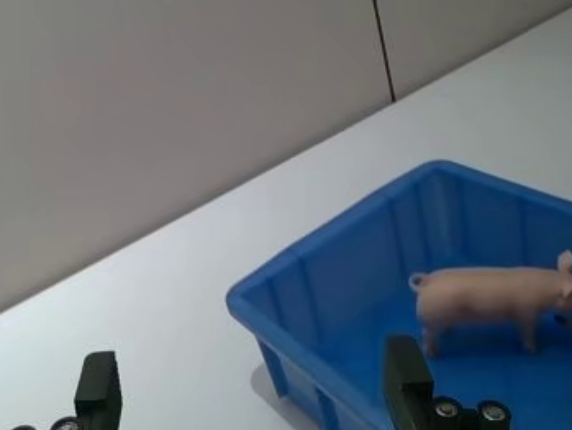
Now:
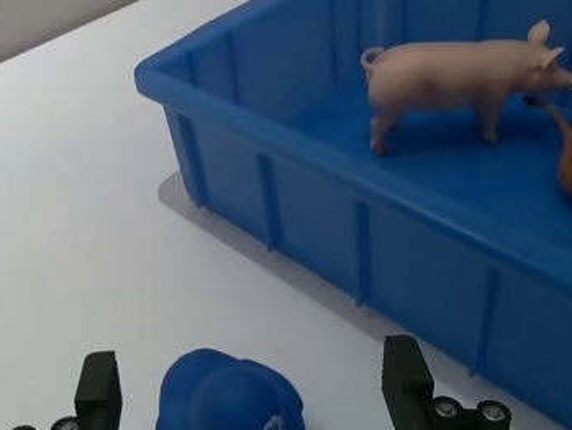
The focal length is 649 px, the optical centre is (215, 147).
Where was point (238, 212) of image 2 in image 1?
[308, 408]
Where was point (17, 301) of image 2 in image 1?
out of view
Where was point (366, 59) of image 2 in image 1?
[413, 282]
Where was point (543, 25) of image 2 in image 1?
[568, 254]
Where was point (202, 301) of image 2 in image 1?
out of view
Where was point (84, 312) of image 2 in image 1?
out of view
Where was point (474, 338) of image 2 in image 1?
out of view
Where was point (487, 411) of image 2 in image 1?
on the gripper
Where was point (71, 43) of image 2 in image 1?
[194, 223]
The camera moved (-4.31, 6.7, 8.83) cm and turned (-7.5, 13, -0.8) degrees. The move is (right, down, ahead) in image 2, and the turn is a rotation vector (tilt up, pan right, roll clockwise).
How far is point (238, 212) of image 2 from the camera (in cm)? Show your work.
In image 1: (308, 408)
Lens distortion: small
With the camera's turn undone = (308, 408) rotated by (7.5, -13, 0.8) degrees = (156, 312)
Disparity in y = 312 - 212 = 100 px
Pixels from centre = 312 - 147 = 165 px
Depth = (focal length * move down - pixels from centre * move ahead) / disparity = (649 * 6.7 - 165 * 8.83) / 100 = (4348.3 - 1456.95) / 100 = 2891.35 / 100 = 28.9 cm
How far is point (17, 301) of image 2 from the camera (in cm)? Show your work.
In image 1: out of view, so can't triangulate
Depth by eye ≈ 27.1 cm
